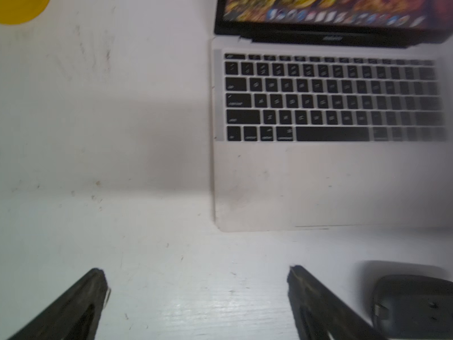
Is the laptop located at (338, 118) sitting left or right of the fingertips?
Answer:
right
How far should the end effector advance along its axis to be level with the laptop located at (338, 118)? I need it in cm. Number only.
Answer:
16
